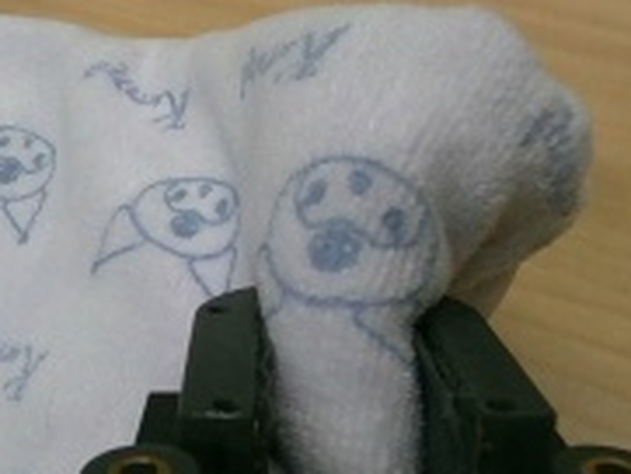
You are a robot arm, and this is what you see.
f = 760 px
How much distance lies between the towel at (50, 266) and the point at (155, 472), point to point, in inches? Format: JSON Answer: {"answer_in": 2.5}
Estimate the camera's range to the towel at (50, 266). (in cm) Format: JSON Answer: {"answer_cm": 12.2}
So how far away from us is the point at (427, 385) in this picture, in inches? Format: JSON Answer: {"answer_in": 3.4}
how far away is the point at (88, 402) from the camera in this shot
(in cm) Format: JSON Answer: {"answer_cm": 9.7}
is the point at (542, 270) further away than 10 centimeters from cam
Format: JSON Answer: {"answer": true}
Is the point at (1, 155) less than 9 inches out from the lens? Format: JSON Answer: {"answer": true}
